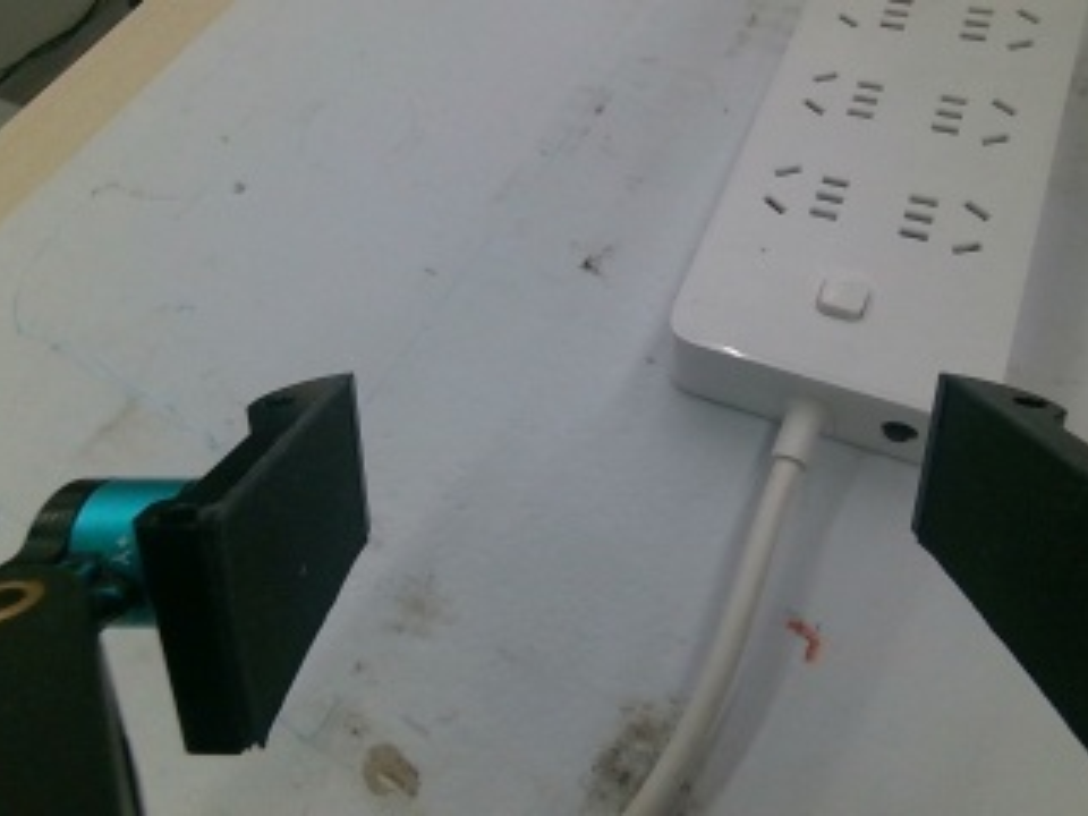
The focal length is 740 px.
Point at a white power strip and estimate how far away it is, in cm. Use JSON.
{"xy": [851, 290], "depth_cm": 19.8}
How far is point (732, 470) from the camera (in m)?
0.212
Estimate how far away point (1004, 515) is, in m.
0.090
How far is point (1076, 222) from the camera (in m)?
0.236
